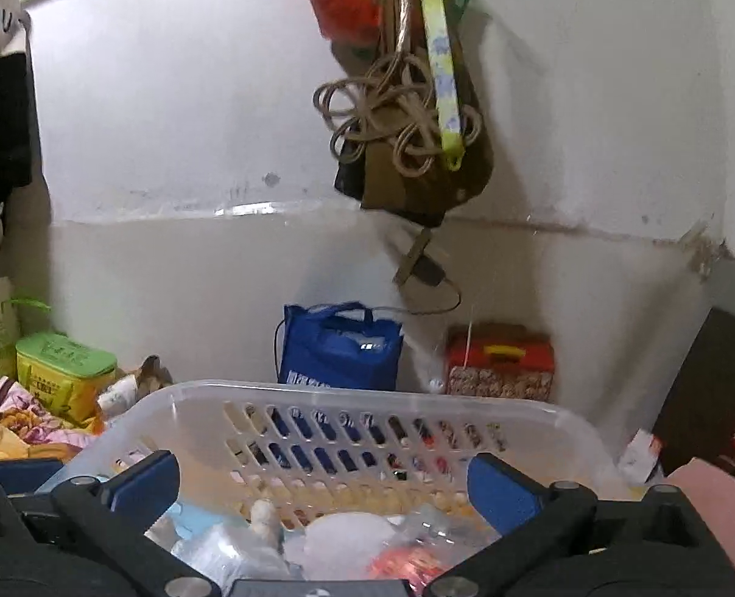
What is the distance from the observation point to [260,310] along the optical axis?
102.6cm

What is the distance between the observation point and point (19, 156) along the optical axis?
2.835 feet

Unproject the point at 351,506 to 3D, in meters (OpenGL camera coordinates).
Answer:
(-0.010, -0.144, -0.294)

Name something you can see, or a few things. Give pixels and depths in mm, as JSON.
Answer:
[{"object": "red box", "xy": [501, 360], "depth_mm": 1004}, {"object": "translucent slotted basket", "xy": [543, 422], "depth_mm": 267}, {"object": "blue bag", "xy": [339, 346], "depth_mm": 905}]

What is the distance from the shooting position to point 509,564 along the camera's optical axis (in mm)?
59

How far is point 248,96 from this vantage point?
93.8 cm

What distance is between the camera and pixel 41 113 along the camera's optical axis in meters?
0.927

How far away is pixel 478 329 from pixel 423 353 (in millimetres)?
139

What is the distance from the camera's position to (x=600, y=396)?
3.479ft

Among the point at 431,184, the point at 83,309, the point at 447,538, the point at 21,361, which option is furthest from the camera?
the point at 83,309

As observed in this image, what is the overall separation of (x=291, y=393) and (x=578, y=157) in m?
0.945

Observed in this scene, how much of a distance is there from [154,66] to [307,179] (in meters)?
0.489

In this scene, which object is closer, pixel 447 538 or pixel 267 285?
pixel 447 538

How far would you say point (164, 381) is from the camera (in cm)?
105.9

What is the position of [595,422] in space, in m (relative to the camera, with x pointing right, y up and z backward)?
(0.616, -0.313, -1.076)

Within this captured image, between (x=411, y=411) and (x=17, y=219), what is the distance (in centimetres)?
124.9

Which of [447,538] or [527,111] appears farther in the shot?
[527,111]

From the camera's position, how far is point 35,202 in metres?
0.974
